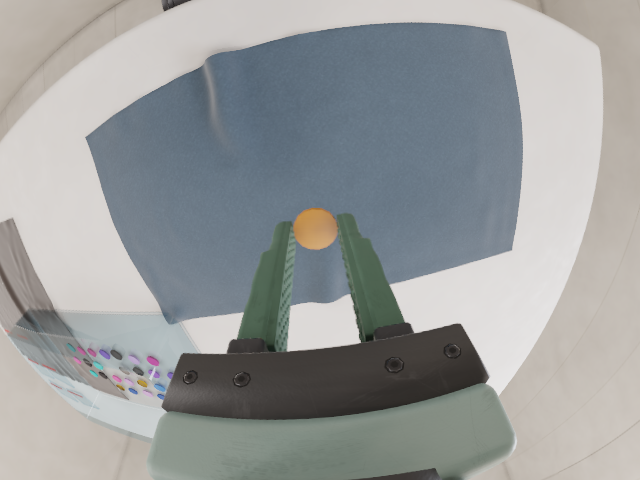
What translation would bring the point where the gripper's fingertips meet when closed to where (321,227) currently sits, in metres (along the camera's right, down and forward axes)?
(0.004, -0.001, -0.004)

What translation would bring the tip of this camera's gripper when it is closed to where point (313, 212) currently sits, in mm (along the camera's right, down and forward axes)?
(-1, -10, -9)

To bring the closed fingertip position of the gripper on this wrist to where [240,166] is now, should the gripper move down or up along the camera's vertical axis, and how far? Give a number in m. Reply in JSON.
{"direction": "up", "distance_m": 0.060}

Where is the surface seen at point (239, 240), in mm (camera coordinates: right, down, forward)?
(-84, 1, 257)

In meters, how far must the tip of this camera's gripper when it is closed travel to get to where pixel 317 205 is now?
0.079

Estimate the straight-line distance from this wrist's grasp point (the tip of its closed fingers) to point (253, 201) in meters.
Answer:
0.098

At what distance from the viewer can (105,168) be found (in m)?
0.208

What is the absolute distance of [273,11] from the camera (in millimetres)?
156

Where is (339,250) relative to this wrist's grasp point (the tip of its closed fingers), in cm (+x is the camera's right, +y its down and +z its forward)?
(2.3, 1.8, 9.8)

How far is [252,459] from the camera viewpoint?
0.116 feet

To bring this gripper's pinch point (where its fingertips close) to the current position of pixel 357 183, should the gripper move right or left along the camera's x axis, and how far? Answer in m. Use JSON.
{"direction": "right", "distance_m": 0.038}

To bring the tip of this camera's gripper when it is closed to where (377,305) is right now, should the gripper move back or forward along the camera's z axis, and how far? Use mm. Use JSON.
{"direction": "back", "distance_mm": 83}

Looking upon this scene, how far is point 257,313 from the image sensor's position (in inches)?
3.52

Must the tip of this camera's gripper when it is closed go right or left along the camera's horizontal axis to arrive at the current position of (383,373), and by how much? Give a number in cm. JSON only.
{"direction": "right", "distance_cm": 1.7}

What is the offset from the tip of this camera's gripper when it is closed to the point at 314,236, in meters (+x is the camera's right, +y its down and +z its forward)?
(-0.001, 0.005, -0.001)

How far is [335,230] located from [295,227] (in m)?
0.026

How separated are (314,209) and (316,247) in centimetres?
2.7

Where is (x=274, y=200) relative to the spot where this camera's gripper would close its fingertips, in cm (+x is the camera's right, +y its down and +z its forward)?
(-4.1, -3.0, 7.1)

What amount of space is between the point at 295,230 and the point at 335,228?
2.6cm

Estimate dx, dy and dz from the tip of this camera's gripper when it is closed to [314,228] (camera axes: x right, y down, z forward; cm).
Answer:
(-0.1, 0.0, -0.4)
